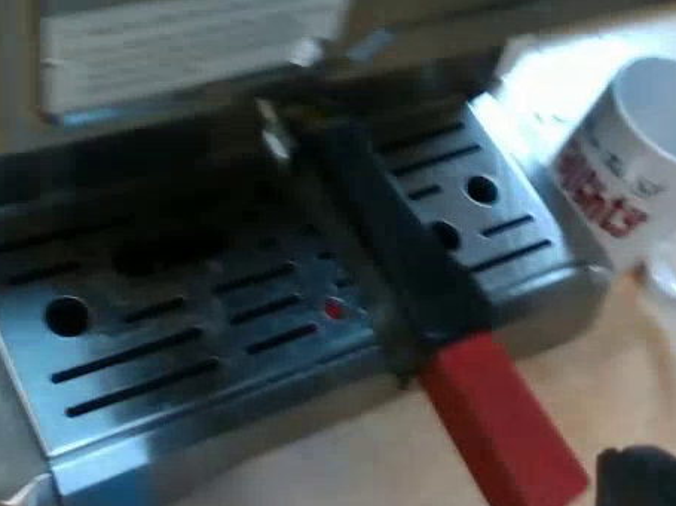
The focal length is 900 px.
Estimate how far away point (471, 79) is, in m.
0.478
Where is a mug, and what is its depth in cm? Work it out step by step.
Position in the image: (645, 161)
Edge pixels: (641, 58), (641, 261)
Apparent size = 261 - 58 = 203 px
Real size ≈ 11.2 cm
Distance from the camera = focal length × real size / apparent size = 900 × 11.2 / 203 = 49.7 cm
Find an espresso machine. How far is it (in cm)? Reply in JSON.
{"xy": [80, 123], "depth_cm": 19.2}
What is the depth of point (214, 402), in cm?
36.3
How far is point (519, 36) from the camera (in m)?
0.248
